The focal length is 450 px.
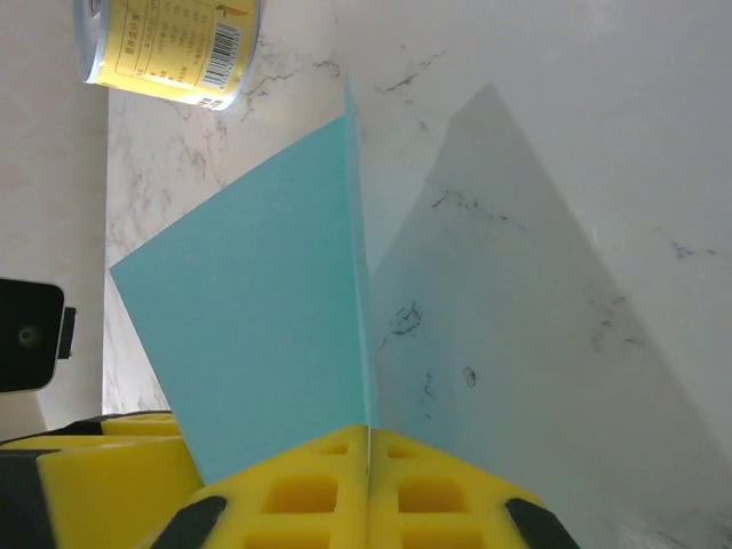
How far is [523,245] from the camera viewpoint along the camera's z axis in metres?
0.105

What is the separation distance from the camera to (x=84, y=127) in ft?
1.677

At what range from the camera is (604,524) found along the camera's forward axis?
0.092 m

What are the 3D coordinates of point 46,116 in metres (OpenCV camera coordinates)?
(-0.350, -0.178, 0.489)

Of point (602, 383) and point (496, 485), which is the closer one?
point (496, 485)

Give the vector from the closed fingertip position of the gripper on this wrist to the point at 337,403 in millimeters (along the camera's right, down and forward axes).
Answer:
(-8, -4, 22)

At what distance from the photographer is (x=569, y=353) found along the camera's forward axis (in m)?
0.097

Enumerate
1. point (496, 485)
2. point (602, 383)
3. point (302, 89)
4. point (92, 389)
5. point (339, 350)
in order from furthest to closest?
point (92, 389) → point (302, 89) → point (339, 350) → point (602, 383) → point (496, 485)

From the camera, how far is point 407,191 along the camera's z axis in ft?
0.438

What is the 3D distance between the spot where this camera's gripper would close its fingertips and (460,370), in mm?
38

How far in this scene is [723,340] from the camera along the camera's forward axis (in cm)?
7.6

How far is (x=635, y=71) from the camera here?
8.6 cm

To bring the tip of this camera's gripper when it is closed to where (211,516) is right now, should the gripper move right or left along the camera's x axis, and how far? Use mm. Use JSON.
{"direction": "left", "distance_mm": 21}

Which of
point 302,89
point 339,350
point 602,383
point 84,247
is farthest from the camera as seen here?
point 84,247

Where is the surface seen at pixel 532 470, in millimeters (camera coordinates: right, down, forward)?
(39, 45, 104)

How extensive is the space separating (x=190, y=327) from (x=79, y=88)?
1.694 ft

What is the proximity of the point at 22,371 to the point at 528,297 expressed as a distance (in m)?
0.181

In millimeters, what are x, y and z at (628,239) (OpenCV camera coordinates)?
(51, -8, 87)

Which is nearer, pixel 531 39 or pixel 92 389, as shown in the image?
pixel 531 39

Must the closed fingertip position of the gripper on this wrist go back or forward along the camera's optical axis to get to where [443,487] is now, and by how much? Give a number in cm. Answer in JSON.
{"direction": "back", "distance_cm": 2.3}

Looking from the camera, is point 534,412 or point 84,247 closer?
point 534,412

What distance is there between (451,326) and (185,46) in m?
0.166

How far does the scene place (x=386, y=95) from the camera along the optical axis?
14.0 cm

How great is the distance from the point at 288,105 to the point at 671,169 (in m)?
0.145

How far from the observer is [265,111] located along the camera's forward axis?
0.655 feet

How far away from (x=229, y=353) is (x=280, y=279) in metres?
0.026
